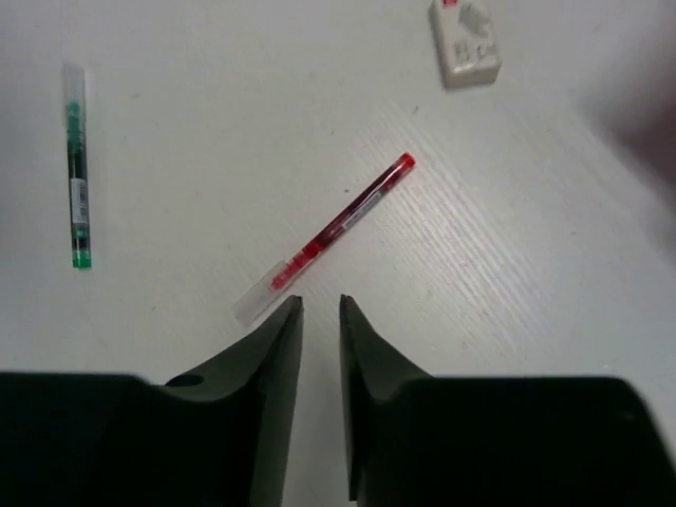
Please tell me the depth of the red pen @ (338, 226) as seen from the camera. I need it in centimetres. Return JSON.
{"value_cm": 24.7}

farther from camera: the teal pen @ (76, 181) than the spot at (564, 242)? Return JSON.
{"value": true}

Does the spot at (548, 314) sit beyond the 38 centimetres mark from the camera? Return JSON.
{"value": false}

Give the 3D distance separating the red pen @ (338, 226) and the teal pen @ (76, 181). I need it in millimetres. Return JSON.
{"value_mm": 178}

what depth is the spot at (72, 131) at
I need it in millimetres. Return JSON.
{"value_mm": 276}

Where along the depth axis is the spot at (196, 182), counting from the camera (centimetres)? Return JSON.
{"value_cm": 26.8}

